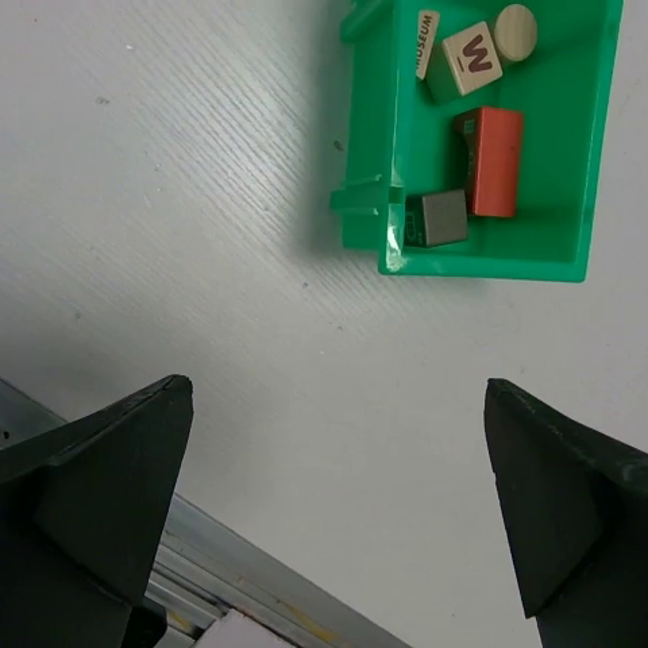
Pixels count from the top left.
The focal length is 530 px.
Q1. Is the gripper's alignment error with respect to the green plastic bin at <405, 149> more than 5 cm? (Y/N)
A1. N

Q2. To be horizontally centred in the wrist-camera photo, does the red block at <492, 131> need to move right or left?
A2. left

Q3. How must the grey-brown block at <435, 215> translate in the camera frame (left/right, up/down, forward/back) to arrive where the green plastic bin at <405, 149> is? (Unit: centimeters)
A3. left by 2.3 cm, then up by 1.5 cm, then back by 6.5 cm

